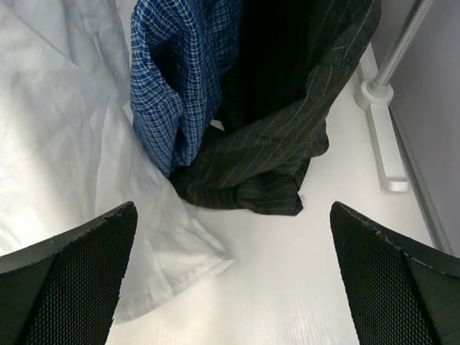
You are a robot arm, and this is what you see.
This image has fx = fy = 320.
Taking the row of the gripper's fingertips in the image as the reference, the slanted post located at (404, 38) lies above it.
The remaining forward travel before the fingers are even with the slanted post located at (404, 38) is 0.34 m.
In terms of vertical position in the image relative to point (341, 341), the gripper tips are further up.
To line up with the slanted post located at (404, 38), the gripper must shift right.
